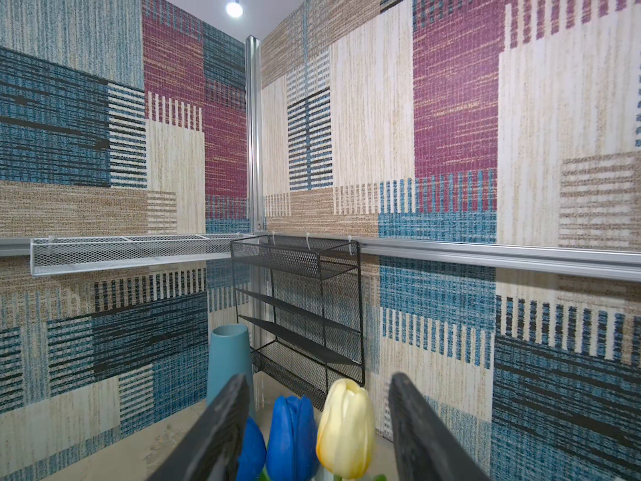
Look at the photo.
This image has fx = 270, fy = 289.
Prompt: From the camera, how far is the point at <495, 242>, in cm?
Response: Around 43.7 centimetres.

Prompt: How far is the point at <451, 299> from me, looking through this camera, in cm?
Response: I'd estimate 49.4 centimetres.

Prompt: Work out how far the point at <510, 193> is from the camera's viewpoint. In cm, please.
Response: Roughly 41.5 centimetres.

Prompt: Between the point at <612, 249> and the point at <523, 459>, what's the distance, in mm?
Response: Roughly 327 millimetres.

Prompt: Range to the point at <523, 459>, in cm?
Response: That's 43.1 centimetres.

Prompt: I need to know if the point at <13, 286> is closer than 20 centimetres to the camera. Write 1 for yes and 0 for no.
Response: 0

